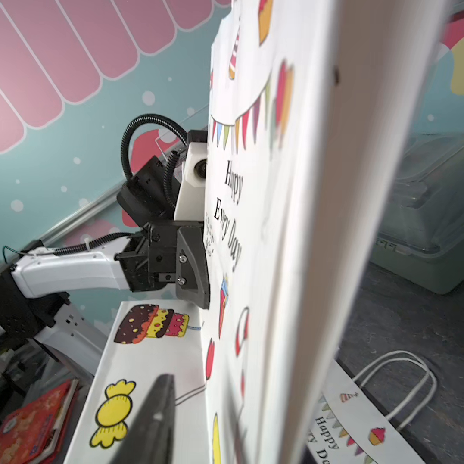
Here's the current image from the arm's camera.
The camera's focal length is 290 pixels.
Q1. How far must the end effector travel sideways and vertically to aim directly at the bag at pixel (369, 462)? Answer in centimeters. Digits only. Positive means left and down.
A1. (-21, 35)

Q2. From where this photo was taken, how far away is the bag? Answer in centimeters. Digits only.
A2. 39

